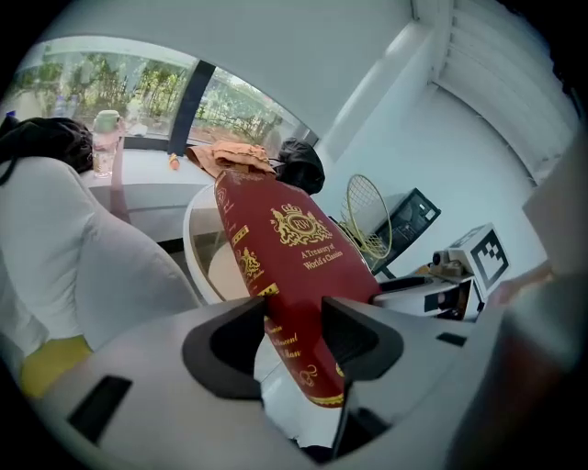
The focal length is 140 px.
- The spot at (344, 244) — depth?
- Estimated at 15.6 centimetres.
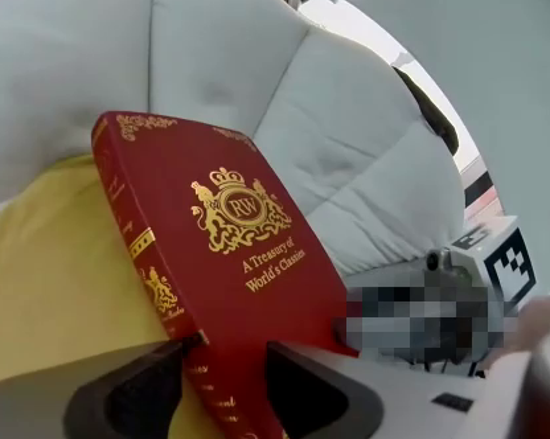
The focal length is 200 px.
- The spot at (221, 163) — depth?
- Estimated at 14.7 centimetres.
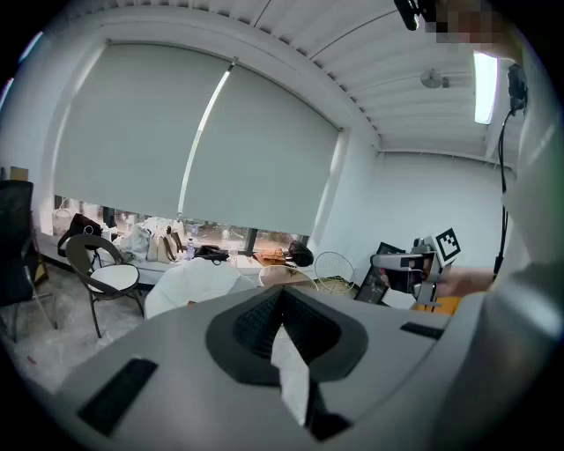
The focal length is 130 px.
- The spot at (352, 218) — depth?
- Estimated at 219.6 centimetres.
